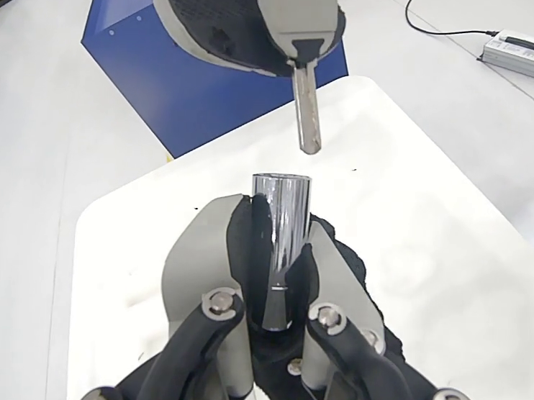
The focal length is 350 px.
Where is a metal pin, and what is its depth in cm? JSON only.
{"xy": [304, 75], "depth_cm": 10.3}
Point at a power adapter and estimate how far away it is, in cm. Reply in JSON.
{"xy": [518, 52], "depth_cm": 125.4}
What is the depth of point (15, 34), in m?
3.726
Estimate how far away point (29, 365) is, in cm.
126.3
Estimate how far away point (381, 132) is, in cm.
52.1
